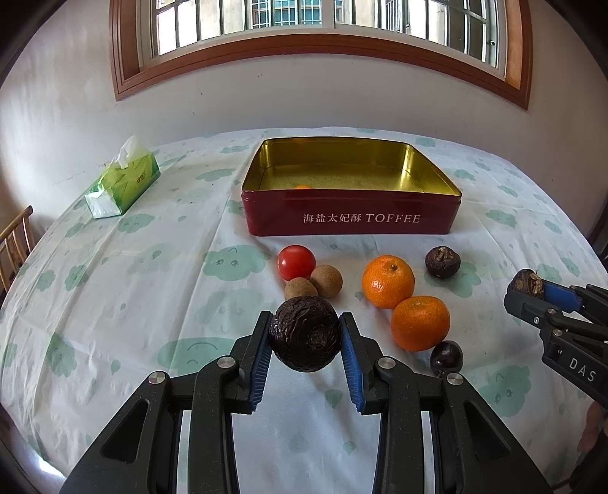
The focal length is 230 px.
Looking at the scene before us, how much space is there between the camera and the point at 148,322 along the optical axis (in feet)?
0.53

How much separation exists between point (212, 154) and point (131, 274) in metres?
0.33

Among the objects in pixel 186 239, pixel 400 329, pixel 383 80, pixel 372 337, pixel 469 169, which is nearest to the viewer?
pixel 400 329

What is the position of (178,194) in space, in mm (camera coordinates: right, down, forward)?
(-196, -96, 314)

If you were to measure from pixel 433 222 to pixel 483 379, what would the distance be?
168mm

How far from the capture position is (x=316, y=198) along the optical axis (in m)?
0.21

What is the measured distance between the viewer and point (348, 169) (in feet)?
1.14

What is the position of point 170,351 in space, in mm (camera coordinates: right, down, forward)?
(-103, 72, 146)

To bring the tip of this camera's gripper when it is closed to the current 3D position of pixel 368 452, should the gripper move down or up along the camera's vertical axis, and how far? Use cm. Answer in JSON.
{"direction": "down", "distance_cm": 8.1}

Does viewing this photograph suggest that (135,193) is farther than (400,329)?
Yes

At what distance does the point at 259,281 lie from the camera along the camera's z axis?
0.641 feet

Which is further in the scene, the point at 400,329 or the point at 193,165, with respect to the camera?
the point at 193,165

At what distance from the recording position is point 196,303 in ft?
0.58

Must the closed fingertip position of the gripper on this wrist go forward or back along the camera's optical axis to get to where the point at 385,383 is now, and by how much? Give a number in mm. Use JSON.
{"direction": "back", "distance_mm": 63}

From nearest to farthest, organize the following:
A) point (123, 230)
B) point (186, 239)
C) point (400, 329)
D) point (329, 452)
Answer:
1. point (329, 452)
2. point (400, 329)
3. point (186, 239)
4. point (123, 230)

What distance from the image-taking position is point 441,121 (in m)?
0.58

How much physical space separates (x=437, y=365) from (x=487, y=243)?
0.650 ft

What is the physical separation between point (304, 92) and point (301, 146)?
386mm

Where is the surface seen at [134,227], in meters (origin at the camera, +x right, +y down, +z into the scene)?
(-0.239, -0.041, 0.260)

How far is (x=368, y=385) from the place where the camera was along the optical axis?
2.62 inches

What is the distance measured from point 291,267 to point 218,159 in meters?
0.34

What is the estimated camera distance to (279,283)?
7.62 inches

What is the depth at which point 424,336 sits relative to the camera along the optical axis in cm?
12.6

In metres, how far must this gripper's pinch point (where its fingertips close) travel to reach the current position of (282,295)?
0.06

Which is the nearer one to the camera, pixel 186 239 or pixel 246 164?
pixel 186 239

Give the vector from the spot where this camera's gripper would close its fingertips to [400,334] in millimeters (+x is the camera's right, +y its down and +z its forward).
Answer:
(61, 15, 5)

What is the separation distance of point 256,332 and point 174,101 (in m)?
0.83
